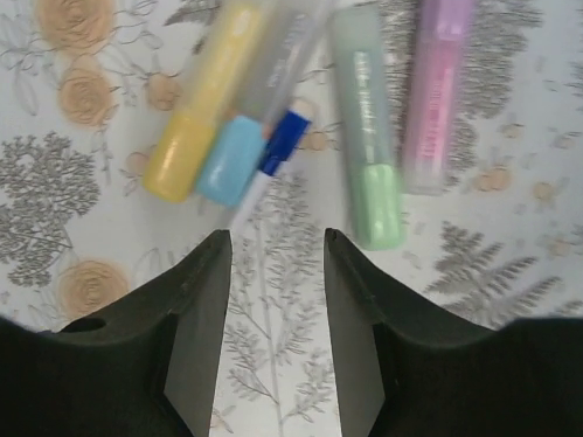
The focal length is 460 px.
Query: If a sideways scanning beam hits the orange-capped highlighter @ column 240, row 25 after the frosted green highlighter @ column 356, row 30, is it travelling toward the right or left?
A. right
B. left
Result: B. left
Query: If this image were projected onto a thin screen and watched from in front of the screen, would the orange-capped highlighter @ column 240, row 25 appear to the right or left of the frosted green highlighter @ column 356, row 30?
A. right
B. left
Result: B. left
